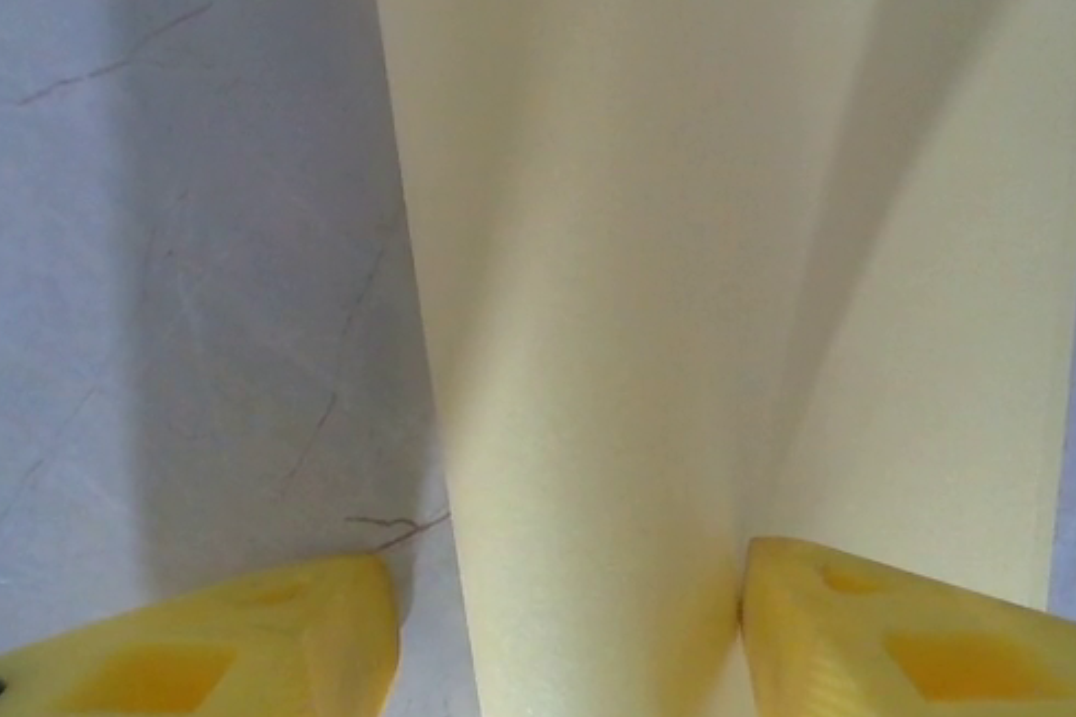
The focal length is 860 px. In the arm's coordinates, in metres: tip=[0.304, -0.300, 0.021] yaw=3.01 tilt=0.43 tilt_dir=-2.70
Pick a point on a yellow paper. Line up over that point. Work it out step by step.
Yellow paper: at (743, 3)
Where the gripper would land: (549, 575)
Error right in the picture: about 0.020 m
Error up in the picture: about 0.060 m
Picture right, in the arm's axes = (cos(yaw), sin(yaw)) = (cos(3.01), sin(3.01)) = (-0.991, 0.131)
Picture up, in the arm's axes = (-sin(yaw), cos(yaw)) = (-0.131, -0.991)
Move = error right * picture right + error up * picture up = 0.020 * (-0.991, 0.131) + 0.060 * (-0.131, -0.991) = (-0.028, -0.057) m
Target = tip + move = (0.304, -0.300) + (-0.028, -0.057) = (0.276, -0.357) m
Length of the move = sqrt((-0.028)^2 + (-0.057)^2) = 0.064 m
Already lined up (within 0.02 m)? 0.064 >= 0.02, so no
